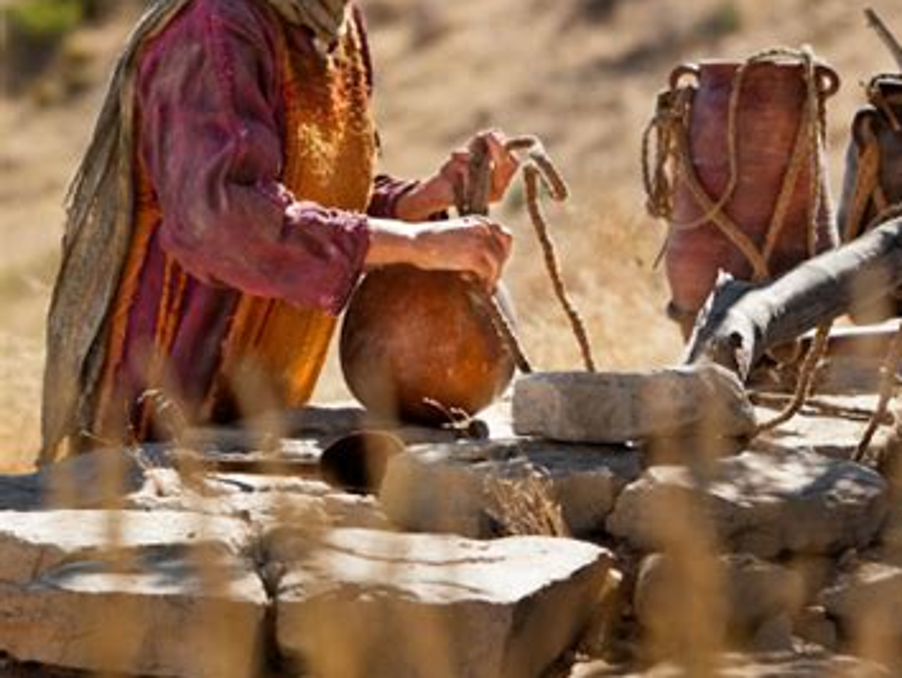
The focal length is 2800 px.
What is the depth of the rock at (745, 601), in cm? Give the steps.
Edges: (634, 587), (801, 604)
Actual size ≈ 27.8 cm
Size in pixels = √((801 − 634)² + (604 − 587)²) = 168 px
Distance from the camera = focal length × actual size ÷ size in pixels = 2800 × 27.8 ÷ 168 = 463.3 cm
